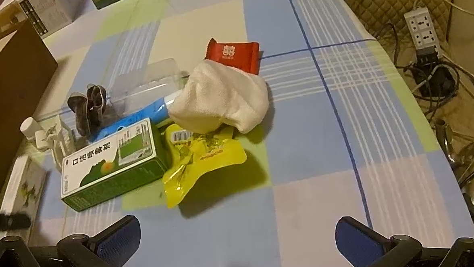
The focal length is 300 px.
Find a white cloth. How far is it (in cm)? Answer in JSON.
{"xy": [219, 93], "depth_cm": 26.8}
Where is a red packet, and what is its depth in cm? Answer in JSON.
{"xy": [242, 55], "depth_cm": 34.9}
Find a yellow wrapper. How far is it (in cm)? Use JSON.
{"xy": [197, 154], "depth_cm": 26.6}
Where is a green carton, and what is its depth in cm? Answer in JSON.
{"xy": [129, 159], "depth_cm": 27.3}
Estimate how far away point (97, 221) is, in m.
0.276
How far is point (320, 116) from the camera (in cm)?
29.4
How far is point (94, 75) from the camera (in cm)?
43.2
